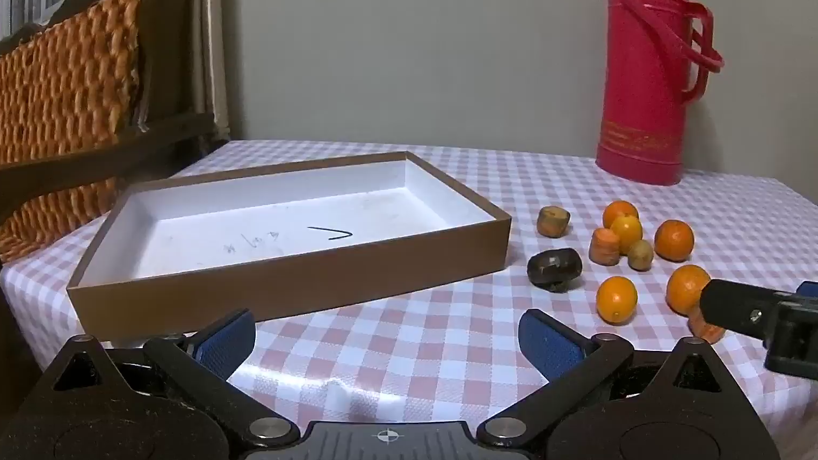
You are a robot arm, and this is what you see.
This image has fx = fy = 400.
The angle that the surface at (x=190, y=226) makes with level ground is 2°.
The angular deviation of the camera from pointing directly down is 64°.
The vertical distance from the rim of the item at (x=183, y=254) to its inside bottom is 1.7 inches.
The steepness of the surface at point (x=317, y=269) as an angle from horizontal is 89°.
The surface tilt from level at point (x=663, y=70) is 85°.
